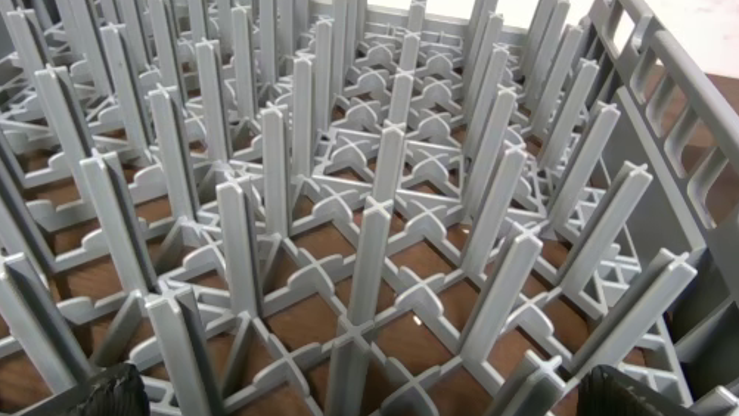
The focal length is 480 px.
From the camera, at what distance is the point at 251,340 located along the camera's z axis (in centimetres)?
22.2

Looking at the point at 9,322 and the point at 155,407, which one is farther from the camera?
the point at 155,407

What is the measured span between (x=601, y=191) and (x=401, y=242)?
5.88 inches

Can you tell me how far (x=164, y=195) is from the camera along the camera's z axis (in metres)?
0.288

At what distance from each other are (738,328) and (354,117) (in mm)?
256

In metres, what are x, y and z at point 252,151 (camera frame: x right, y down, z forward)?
(-0.077, -0.037, 0.316)

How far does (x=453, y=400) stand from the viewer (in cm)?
21.6

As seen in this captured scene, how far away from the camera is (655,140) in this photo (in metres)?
0.292

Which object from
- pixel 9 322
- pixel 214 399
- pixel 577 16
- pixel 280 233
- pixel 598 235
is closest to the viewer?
pixel 9 322

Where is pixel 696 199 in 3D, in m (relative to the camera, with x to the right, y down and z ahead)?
(0.166, -0.004, 0.245)

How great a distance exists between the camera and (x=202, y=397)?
0.168 m

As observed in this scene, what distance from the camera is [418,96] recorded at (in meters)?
0.406

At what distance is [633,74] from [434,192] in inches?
6.50

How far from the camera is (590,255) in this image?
0.789ft

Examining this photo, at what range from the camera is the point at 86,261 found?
0.246m

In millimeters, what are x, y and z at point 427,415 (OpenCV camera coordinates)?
(24, 86, 197)

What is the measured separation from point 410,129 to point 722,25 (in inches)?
15.25

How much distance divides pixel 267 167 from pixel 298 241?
59 millimetres

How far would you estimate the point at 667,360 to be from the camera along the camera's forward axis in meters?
0.225

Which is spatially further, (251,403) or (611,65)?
(611,65)

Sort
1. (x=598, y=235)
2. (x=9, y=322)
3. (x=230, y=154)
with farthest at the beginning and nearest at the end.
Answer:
(x=230, y=154)
(x=598, y=235)
(x=9, y=322)

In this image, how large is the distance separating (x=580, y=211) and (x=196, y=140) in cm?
25.9

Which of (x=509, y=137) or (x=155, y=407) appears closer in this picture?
(x=155, y=407)
